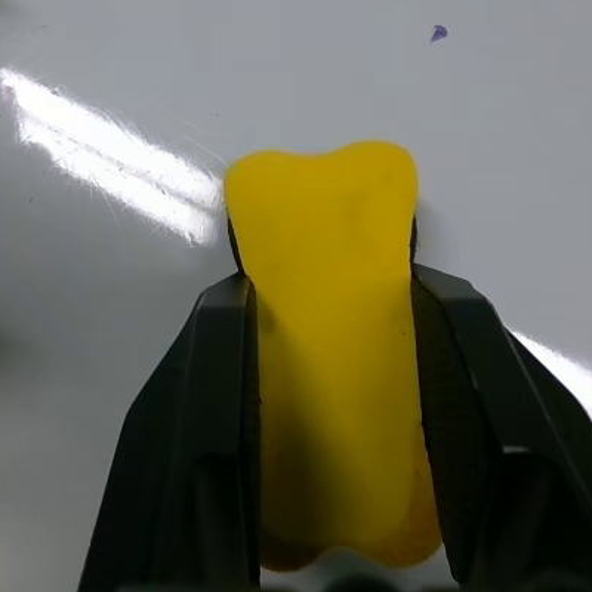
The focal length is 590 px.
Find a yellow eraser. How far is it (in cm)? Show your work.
Pixel: (320, 222)
Edge pixels: (319, 155), (344, 545)
Span in the image = √((344 - 319)² + (545 - 155)²) = 391 px
True span ≈ 6.4 cm
Distance = focal length × true span / span in the image = 590 × 6.4 / 391 = 9.7 cm
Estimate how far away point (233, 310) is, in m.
0.082
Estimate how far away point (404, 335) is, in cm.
9.3
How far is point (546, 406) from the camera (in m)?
0.067
